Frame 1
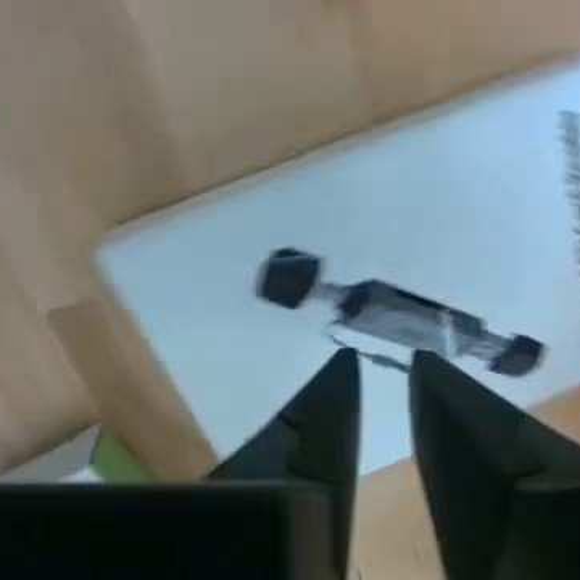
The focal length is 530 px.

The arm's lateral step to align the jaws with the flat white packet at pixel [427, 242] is ten millimetres to the right.
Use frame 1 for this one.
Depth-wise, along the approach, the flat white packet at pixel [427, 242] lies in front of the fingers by twenty-seven millimetres.
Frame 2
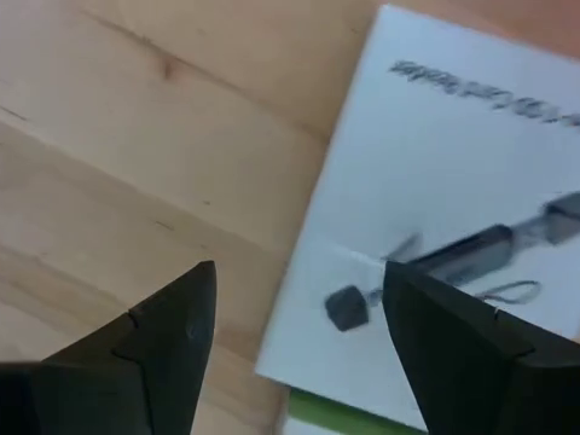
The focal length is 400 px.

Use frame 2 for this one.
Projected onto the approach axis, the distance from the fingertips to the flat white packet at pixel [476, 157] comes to nineteen millimetres.
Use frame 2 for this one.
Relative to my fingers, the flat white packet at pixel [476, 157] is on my right.
